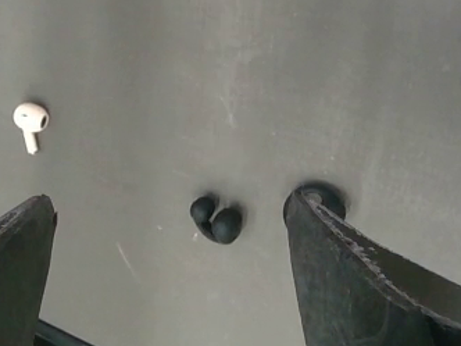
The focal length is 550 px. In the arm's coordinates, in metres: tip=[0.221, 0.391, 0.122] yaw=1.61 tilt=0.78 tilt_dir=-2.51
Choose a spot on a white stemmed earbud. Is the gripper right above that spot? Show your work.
White stemmed earbud: at (29, 122)
Spot straight below the gripper: (291, 125)
Error right in the image: about -0.144 m
Error up in the image: about -0.012 m
Image right, in the arm's axes = (cos(yaw), sin(yaw)) = (cos(1.61), sin(1.61)) = (-0.039, 0.999)
Image up, in the arm's axes = (-sin(yaw), cos(yaw)) = (-0.999, -0.039)
Move = error right * image right + error up * image up = -0.144 * (-0.039, 0.999) + (-0.012) * (-0.999, -0.039) = (0.018, -0.143) m
Goal = tip + move = (0.221, 0.391) + (0.018, -0.143) = (0.239, 0.248) m
Distance to move = sqrt(0.018^2 + (-0.143)^2) = 0.144 m
Lined up (within 0.02 m)? 0.144 >= 0.02, so no
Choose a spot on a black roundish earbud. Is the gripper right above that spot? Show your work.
Black roundish earbud: at (215, 218)
Spot straight below the gripper: (291, 125)
Error right in the image: about -0.032 m
Error up in the image: about -0.049 m
Image right, in the arm's axes = (cos(yaw), sin(yaw)) = (cos(1.61), sin(1.61)) = (-0.039, 0.999)
Image up, in the arm's axes = (-sin(yaw), cos(yaw)) = (-0.999, -0.039)
Move = error right * image right + error up * image up = -0.032 * (-0.039, 0.999) + (-0.049) * (-0.999, -0.039) = (0.050, -0.030) m
Goal = tip + move = (0.221, 0.391) + (0.050, -0.030) = (0.271, 0.361) m
Distance to move = sqrt(0.050^2 + (-0.030)^2) = 0.058 m
Lined up (within 0.02 m)? 0.058 >= 0.02, so no
